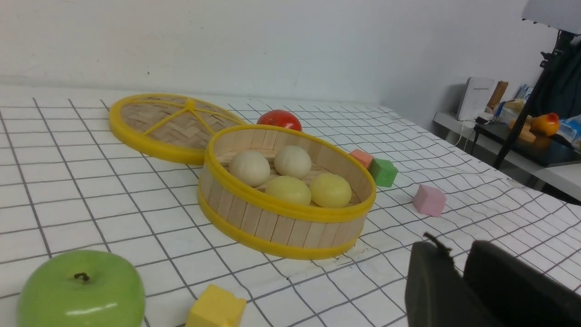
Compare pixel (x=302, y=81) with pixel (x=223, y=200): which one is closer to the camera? pixel (x=223, y=200)
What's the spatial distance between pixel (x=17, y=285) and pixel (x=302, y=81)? ~78.3 centimeters
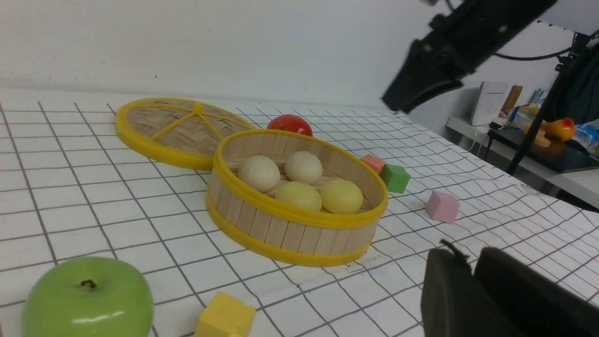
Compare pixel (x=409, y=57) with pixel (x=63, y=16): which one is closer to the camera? pixel (x=409, y=57)
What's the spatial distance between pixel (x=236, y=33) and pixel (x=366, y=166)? ~40.6 centimeters
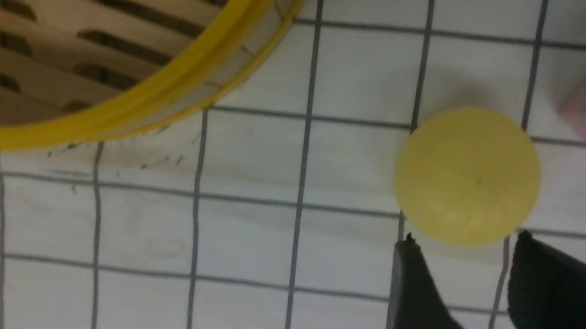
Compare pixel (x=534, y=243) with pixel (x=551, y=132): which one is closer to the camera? pixel (x=534, y=243)
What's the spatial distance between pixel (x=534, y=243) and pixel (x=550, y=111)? ~10.9 centimeters
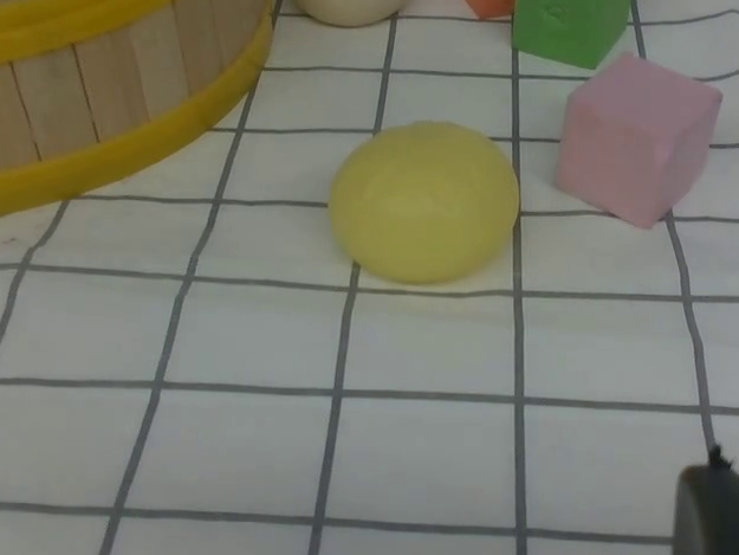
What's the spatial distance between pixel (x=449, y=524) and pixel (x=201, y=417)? ~7.3 centimeters
